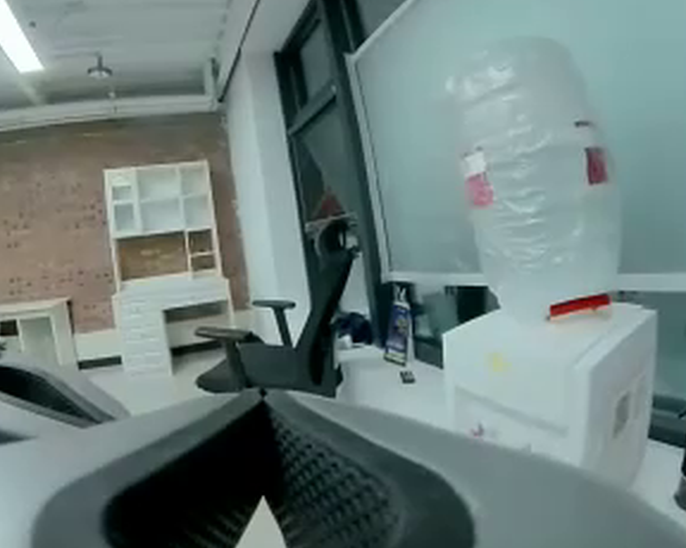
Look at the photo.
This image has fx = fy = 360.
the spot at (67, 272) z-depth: 282.6cm.
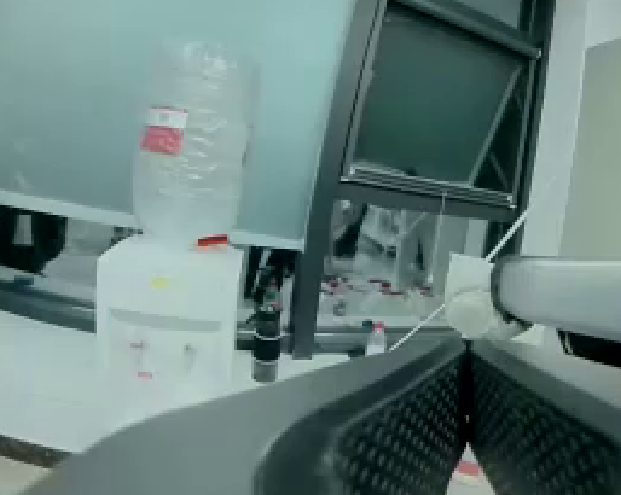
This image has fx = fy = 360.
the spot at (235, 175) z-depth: 87.6cm.
